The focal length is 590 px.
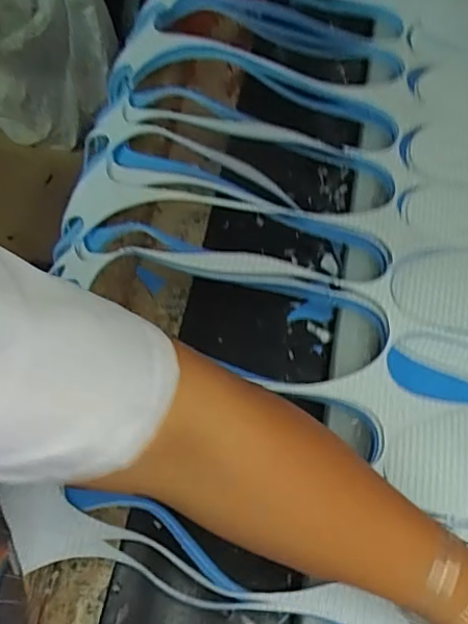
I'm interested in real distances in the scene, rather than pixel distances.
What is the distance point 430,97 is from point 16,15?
114.7 centimetres

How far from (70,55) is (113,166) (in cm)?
112.4

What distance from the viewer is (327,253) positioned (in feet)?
1.96

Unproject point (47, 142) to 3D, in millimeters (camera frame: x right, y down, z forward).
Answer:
(-510, -458, 1685)

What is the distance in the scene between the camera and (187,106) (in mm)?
567

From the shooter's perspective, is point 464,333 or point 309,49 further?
point 309,49

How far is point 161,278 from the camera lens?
0.54 m

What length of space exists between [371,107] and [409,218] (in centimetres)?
12.9

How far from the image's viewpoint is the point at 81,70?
5.080 ft

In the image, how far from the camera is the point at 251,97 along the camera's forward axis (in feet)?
2.18

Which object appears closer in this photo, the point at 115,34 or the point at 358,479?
the point at 358,479

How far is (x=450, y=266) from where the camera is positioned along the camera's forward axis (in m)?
0.55

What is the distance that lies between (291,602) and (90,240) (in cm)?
32.8

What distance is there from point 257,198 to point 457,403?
0.807 feet

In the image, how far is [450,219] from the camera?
1.874 feet

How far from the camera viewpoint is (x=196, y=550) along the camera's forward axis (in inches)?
16.30

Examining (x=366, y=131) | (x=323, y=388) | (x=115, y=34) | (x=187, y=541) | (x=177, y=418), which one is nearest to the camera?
(x=177, y=418)

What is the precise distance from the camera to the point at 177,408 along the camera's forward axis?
316mm

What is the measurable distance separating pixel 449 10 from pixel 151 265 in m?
0.43

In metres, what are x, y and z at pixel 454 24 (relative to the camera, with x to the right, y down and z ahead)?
(0.235, -0.302, 0.657)

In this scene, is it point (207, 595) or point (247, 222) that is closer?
point (207, 595)

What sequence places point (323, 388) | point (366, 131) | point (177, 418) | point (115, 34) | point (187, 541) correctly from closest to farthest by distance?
1. point (177, 418)
2. point (187, 541)
3. point (323, 388)
4. point (366, 131)
5. point (115, 34)

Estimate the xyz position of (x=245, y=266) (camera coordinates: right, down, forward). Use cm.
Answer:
(1.0, -3.6, 49.0)
